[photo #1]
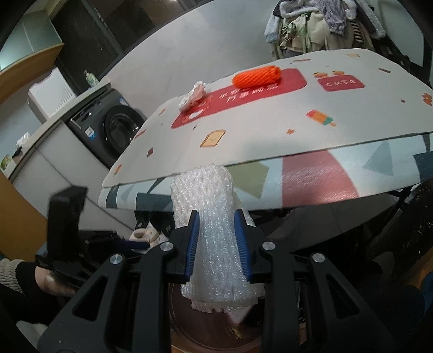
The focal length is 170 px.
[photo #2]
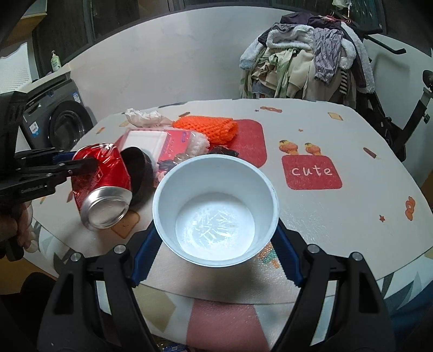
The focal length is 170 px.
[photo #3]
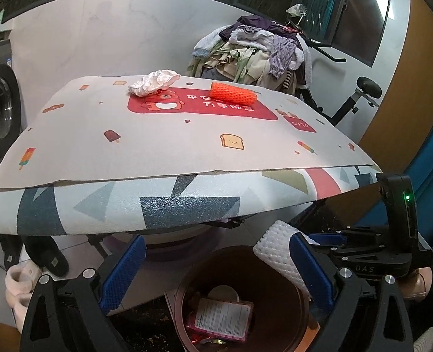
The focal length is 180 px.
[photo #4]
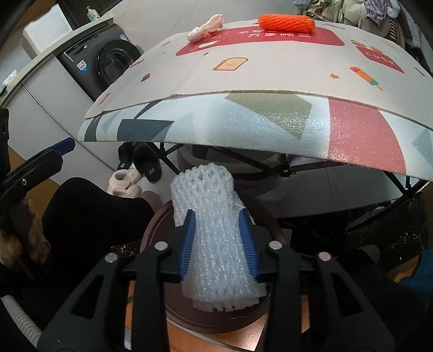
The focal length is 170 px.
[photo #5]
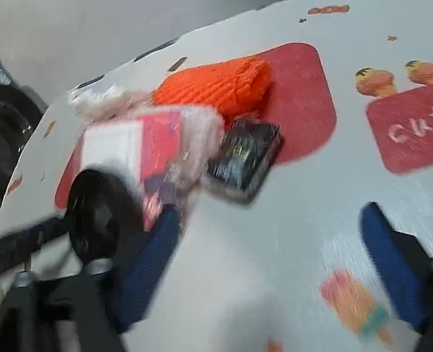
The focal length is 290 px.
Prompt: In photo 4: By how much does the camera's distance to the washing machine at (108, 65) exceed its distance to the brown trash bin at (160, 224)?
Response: 510 mm

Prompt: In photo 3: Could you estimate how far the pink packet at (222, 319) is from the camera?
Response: 339 mm

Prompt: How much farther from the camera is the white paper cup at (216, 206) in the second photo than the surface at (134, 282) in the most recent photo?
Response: 55 mm

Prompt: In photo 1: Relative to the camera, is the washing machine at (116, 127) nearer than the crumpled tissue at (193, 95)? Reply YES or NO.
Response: NO

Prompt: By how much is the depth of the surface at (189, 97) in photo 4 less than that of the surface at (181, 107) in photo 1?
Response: 288 mm

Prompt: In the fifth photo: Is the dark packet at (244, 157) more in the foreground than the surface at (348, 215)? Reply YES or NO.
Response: NO

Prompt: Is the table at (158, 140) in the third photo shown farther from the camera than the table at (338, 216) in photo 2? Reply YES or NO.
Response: YES

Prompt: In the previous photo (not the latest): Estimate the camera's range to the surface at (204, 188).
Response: 135 mm

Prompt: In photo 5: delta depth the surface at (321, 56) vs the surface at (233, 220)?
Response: 57 mm

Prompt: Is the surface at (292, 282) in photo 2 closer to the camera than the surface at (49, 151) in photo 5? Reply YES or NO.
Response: YES

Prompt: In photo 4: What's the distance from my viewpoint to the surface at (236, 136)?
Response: 140 mm

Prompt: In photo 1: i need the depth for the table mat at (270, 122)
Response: 248 mm

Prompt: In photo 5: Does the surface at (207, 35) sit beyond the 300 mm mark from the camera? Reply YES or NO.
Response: YES

